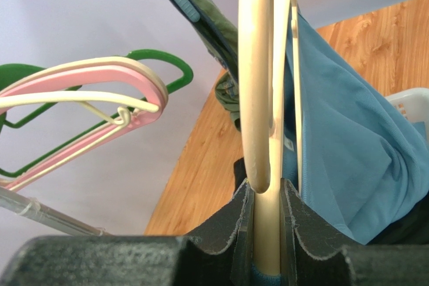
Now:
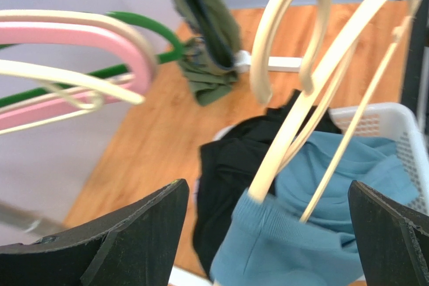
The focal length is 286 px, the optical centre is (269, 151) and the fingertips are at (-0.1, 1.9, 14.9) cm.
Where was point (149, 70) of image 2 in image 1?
[157, 92]
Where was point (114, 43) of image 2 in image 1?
[127, 75]
